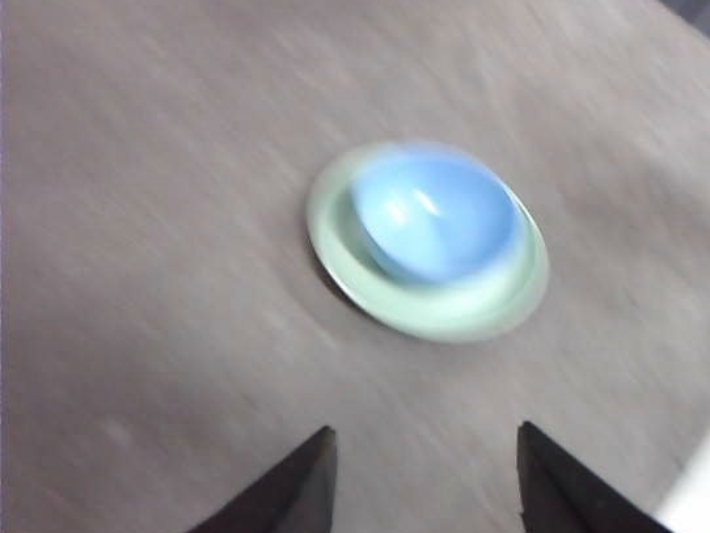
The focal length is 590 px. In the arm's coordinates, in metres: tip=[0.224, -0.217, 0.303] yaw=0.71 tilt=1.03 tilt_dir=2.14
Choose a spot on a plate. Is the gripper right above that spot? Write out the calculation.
Plate: pixel (452, 305)
Going straight down, the gripper lands: below the picture
Error right in the picture ≈ 0.080 m
Error up in the picture ≈ 0.242 m
Picture right, in the arm's axes = (cos(yaw), sin(yaw)) = (cos(0.71), sin(0.71)) = (0.758, 0.652)
Picture up, in the arm's axes = (-sin(yaw), cos(yaw)) = (-0.652, 0.758)
Move = error right × picture right + error up × picture up = 0.080 × (0.758, 0.652) + 0.242 × (-0.652, 0.758) = (-0.097, 0.236) m
Target = tip + move = (0.224, -0.217) + (-0.097, 0.236) = (0.127, 0.019) m
Length of the move = √((-0.097)² + 0.236²) = 0.255 m
Lined up (within 0.02 m)? 0.255 ≥ 0.02, so no
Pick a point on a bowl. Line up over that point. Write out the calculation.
Bowl: pixel (432, 214)
Going straight down, the gripper lands: below the picture
Error right in the picture ≈ 0.061 m
Error up in the picture ≈ 0.331 m
Picture right, in the arm's axes = (cos(yaw), sin(yaw)) = (cos(0.71), sin(0.71)) = (0.758, 0.652)
Picture up, in the arm's axes = (-sin(yaw), cos(yaw)) = (-0.652, 0.758)
Move = error right × picture right + error up × picture up = 0.061 × (0.758, 0.652) + 0.331 × (-0.652, 0.758) = (-0.170, 0.291) m
Target = tip + move = (0.224, -0.217) + (-0.170, 0.291) = (0.054, 0.074) m
Length of the move = √((-0.170)² + 0.291²) = 0.337 m
Already lined up (within 0.02 m)? 0.337 ≥ 0.02, so no
